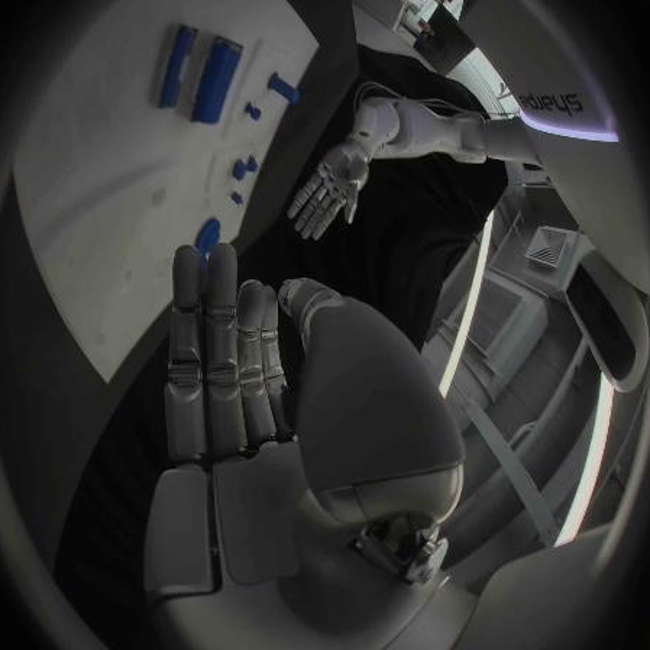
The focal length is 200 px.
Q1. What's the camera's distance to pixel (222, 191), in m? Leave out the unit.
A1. 0.184

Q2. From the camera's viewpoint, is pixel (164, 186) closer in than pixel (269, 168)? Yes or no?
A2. Yes

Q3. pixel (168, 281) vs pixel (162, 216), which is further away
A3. pixel (168, 281)

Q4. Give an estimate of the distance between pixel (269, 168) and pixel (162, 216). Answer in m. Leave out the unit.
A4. 0.227

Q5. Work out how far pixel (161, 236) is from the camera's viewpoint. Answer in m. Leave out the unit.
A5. 0.120

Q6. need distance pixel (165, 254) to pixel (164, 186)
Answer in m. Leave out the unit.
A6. 0.059

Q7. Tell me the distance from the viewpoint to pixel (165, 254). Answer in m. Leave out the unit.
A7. 0.137

